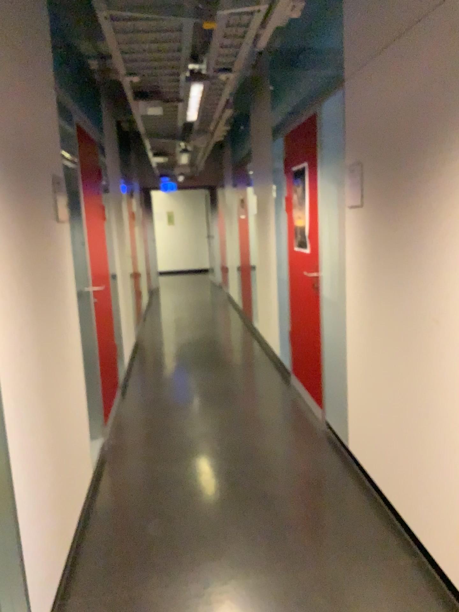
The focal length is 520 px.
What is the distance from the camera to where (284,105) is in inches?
181

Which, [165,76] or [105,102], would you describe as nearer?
[165,76]

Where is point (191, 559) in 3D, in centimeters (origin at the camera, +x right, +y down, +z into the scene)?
(-16, 114, 226)

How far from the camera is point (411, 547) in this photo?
2.27m

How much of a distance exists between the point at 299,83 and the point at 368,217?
217 cm

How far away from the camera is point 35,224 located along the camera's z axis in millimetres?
2029

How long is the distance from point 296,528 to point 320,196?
2.05 meters

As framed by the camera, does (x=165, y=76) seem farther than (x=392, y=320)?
Yes

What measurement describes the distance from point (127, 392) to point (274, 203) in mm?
2173

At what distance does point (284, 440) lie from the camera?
340cm

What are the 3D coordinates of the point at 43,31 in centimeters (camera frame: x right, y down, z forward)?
(-87, -126, 242)

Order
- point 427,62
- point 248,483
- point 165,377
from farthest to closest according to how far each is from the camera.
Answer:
point 165,377 → point 248,483 → point 427,62

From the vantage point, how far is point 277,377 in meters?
4.81

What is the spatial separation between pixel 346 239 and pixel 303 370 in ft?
4.85

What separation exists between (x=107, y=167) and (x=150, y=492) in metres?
2.54

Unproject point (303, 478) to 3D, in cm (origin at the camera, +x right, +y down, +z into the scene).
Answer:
(42, 101, 291)

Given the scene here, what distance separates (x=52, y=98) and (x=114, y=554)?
6.98 feet

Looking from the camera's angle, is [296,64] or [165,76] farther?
[296,64]

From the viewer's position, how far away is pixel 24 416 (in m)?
1.70

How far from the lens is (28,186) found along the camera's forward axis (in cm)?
198

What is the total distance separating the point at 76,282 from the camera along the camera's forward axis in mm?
2791

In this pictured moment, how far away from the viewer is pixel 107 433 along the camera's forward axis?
3533 mm

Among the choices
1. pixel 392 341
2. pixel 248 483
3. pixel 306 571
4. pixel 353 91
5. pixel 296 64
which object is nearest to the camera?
pixel 306 571
